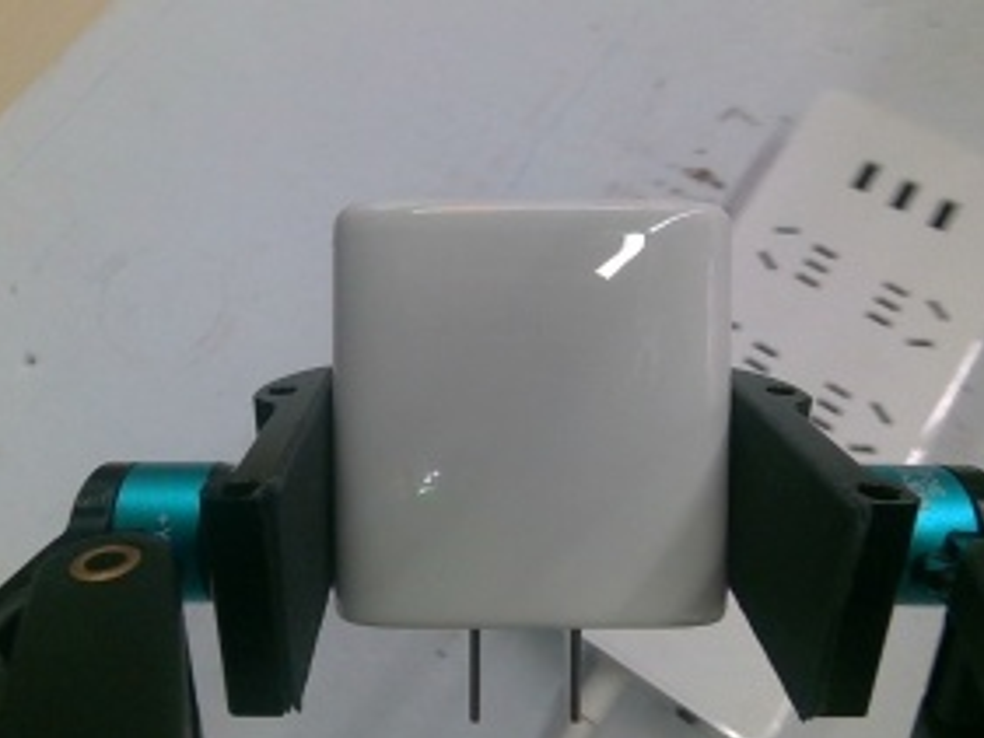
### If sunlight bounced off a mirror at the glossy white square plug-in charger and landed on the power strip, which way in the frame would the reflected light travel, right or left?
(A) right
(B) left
A

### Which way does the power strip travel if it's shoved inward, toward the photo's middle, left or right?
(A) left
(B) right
A

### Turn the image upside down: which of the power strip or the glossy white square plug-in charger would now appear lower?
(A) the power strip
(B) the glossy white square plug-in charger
A

